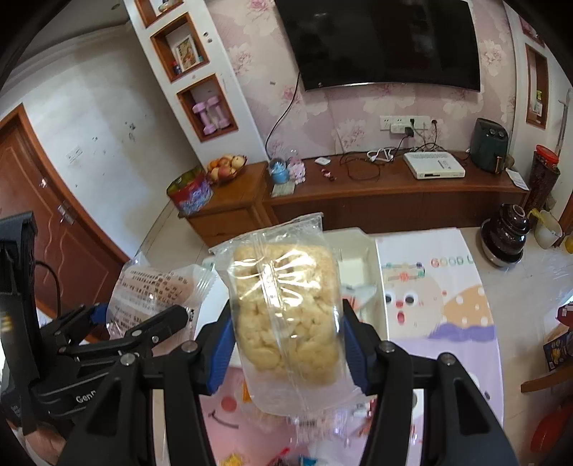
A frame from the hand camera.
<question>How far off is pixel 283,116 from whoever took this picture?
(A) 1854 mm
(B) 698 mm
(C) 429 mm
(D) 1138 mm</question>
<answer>(D) 1138 mm</answer>
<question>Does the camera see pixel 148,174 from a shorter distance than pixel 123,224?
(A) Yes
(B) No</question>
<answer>(B) No</answer>
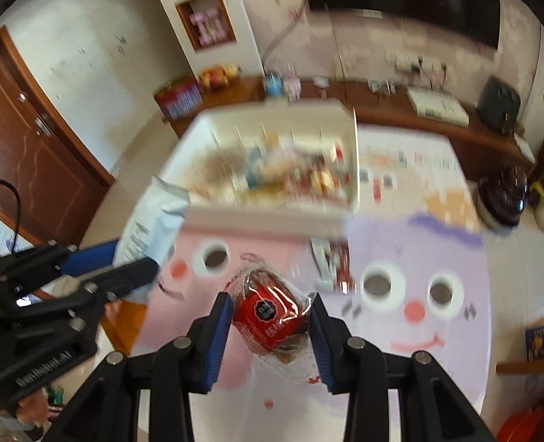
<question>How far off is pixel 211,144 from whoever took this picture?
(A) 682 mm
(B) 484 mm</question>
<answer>(B) 484 mm</answer>
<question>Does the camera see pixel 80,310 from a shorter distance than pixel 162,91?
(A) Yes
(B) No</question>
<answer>(A) Yes</answer>
